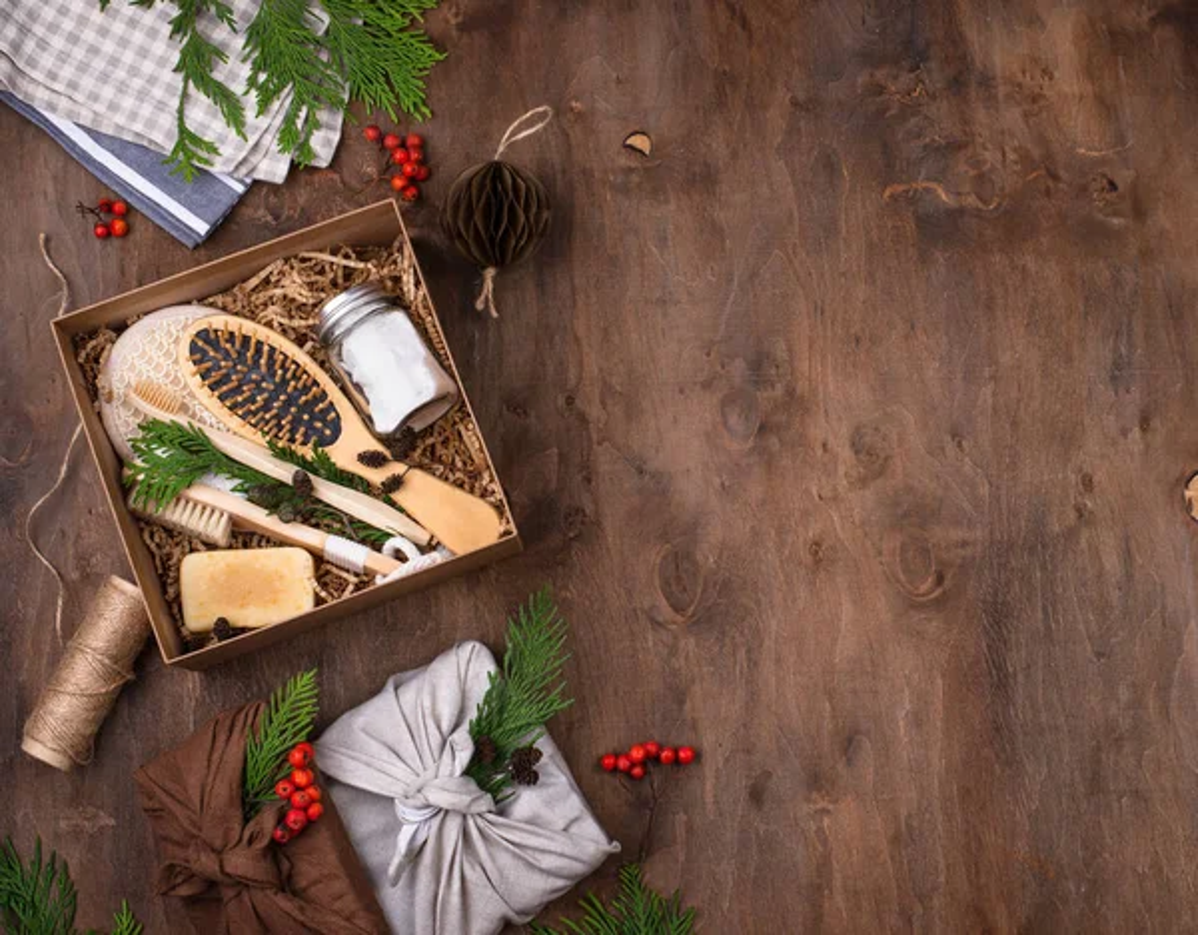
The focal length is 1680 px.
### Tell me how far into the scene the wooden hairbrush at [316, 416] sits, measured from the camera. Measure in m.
Approximately 1.027 m.

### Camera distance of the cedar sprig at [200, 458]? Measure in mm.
Approximately 999 mm.

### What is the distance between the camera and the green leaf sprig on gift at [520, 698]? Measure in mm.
Approximately 1023 mm.

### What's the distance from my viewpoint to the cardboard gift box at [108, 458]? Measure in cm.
Approximately 101.7 cm.

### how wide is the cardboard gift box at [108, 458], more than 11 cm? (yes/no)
Yes.

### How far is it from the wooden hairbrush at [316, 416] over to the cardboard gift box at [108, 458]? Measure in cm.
Approximately 12.7 cm.

